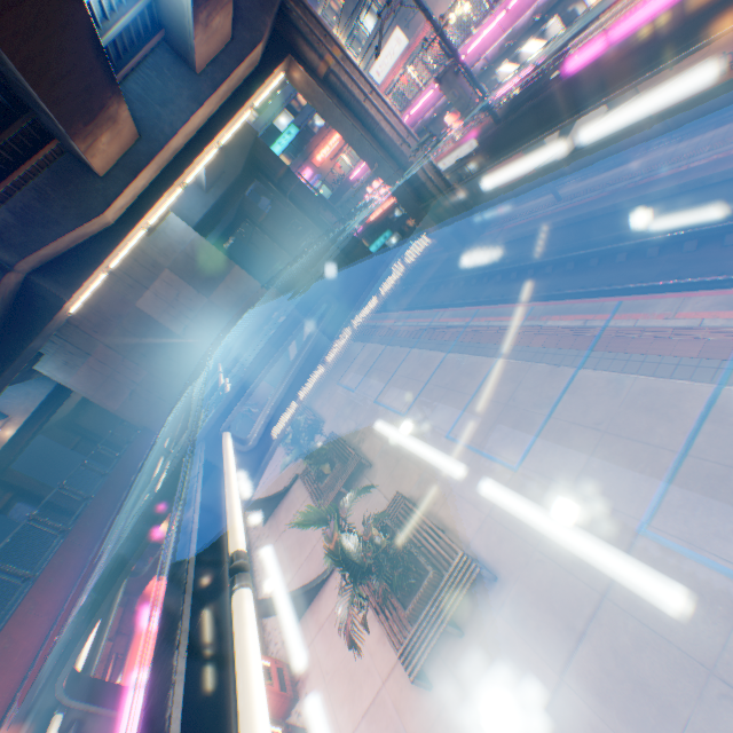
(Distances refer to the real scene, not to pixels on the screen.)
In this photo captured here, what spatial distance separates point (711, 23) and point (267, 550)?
61.9ft

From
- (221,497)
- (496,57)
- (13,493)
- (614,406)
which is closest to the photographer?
(221,497)

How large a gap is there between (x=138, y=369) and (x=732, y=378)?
2696 centimetres

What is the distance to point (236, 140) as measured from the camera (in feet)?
89.5

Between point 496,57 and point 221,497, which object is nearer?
point 221,497

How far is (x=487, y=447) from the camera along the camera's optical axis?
34.4 feet

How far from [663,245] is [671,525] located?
31.7 feet

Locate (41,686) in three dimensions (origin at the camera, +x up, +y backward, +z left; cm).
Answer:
(-288, -330, 292)

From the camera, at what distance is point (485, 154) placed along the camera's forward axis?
3.18m

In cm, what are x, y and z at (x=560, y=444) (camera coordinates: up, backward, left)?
(-188, -878, -465)

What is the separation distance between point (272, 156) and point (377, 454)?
84.6 ft

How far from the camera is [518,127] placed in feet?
9.16

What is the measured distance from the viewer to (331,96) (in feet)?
57.3

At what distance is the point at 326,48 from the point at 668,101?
1334 cm

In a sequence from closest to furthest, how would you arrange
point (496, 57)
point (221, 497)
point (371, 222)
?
point (221, 497) < point (371, 222) < point (496, 57)

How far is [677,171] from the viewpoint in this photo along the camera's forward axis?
1161 cm

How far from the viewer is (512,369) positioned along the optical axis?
38.3 ft

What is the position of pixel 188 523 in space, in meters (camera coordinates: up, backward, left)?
(-0.93, -2.16, 1.05)

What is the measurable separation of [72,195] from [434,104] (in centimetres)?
1561

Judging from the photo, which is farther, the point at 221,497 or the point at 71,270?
the point at 71,270

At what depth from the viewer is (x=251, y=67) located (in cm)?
1555

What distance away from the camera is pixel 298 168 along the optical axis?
4712 centimetres

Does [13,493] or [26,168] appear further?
[13,493]
